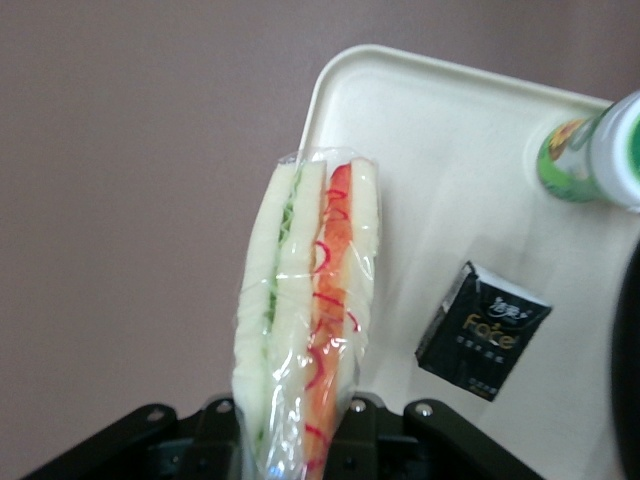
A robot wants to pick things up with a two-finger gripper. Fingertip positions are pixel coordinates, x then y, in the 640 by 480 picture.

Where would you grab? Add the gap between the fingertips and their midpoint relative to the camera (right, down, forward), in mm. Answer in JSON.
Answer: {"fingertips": [[440, 269], [509, 380]], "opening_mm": 88, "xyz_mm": [99, 56, 252]}

